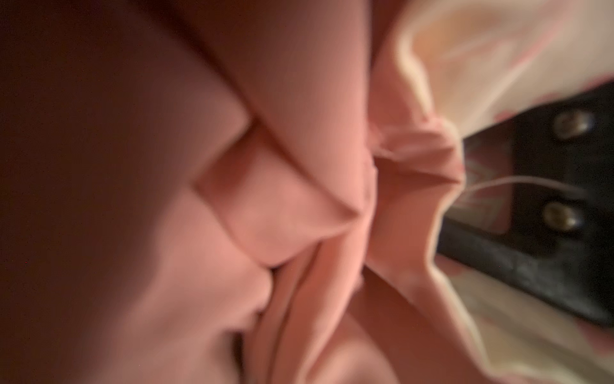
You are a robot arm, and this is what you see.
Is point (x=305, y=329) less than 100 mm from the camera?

yes

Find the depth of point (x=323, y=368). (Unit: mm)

62

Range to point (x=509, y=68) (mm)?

54

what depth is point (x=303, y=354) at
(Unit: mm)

60

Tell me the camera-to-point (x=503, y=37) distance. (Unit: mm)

50

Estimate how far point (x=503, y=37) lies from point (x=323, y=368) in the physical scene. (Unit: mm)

92

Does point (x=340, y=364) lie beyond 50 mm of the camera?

yes

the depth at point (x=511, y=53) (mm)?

53

